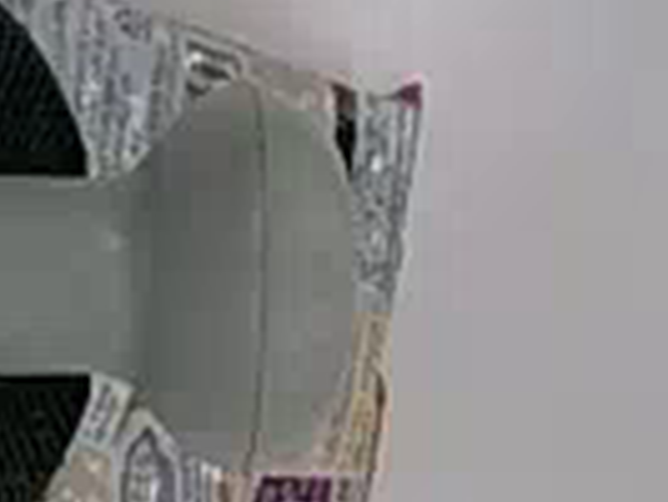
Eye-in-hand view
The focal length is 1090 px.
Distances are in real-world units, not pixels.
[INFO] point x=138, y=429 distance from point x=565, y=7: 0.277 m
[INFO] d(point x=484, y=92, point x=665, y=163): 0.113 m
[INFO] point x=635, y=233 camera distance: 0.467 m
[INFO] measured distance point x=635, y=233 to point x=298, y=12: 0.187 m
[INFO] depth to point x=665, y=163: 0.482 m
